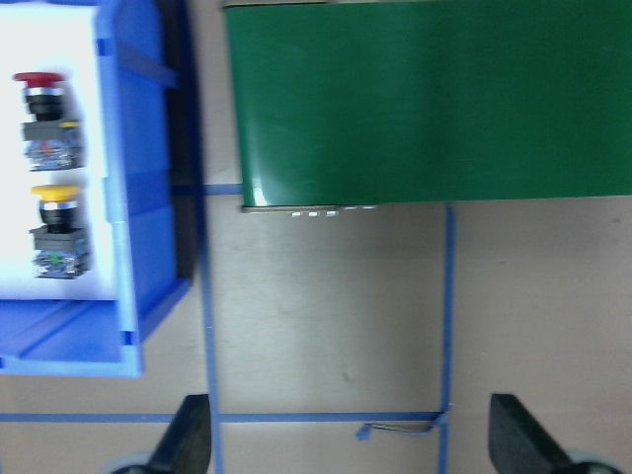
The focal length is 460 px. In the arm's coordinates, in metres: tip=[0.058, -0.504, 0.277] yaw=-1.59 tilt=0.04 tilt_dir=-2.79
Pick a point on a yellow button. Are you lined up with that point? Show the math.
Yellow button: pixel (51, 193)
Going straight down, the gripper lands at: (328, 252)
Error right in the picture: about -0.230 m
Error up in the picture: about 0.066 m
Picture right, in the arm's axes = (cos(yaw), sin(yaw)) = (cos(-1.59), sin(-1.59)) = (-0.019, -1.000)
Picture up, in the arm's axes = (-sin(yaw), cos(yaw)) = (1.000, -0.019)
Move = error right * picture right + error up * picture up = -0.230 * (-0.019, -1.000) + 0.066 * (1.000, -0.019) = (0.070, 0.229) m
Goal = tip + move = (0.058, -0.504) + (0.070, 0.229) = (0.128, -0.275) m
Length of the move = sqrt(0.070^2 + 0.229^2) = 0.239 m
Lined up (within 0.02 m)? 0.239 >= 0.02, so no
